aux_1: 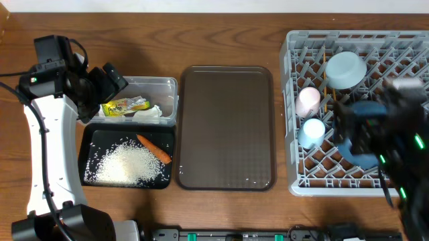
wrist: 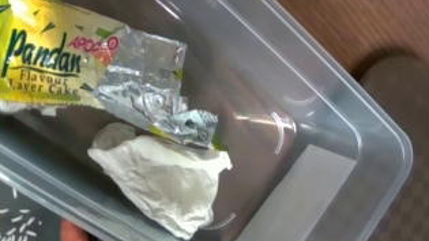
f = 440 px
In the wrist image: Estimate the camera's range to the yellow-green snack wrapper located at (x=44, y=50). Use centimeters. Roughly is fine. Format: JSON {"value_cm": 22}
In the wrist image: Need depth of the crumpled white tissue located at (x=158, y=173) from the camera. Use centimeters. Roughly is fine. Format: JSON {"value_cm": 26}
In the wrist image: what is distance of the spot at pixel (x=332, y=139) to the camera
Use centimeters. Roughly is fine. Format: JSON {"value_cm": 30}
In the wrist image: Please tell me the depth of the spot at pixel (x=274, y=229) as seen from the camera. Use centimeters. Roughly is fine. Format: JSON {"value_cm": 30}
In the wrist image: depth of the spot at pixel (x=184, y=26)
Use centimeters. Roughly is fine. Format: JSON {"value_cm": 29}
